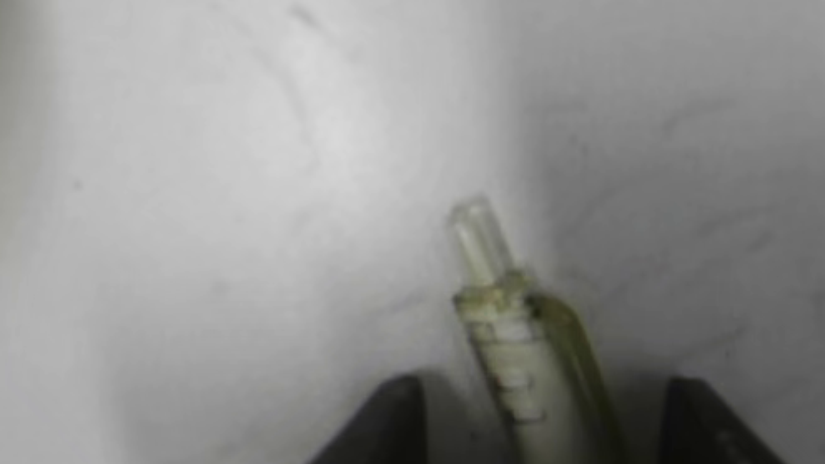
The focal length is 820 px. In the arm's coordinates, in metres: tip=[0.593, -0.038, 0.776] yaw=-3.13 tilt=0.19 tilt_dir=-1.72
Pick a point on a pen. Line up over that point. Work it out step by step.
Pen: pixel (549, 423)
Going straight down, the gripper lands at: (539, 435)
Gap right in the picture ≈ 0.001 m
Gap up in the picture ≈ 0.004 m
Picture right, in the arm's axes = (cos(yaw), sin(yaw)) = (cos(-3.13), sin(-3.13)) = (-1.000, -0.012)
Picture up, in the arm's axes = (-sin(yaw), cos(yaw)) = (0.012, -1.000)
Move = gap right · picture right + gap up · picture up = 0.001 · (-1.000, -0.012) + 0.004 · (0.012, -1.000) = (-0.001, -0.004) m
Goal = tip + move = (0.593, -0.038) + (-0.001, -0.004) = (0.592, -0.042) m
Length of the move = √((-0.001)² + (-0.004)²) = 0.004 m
Lined up already (within 0.02 m)? 0.004 < 0.02, so yes
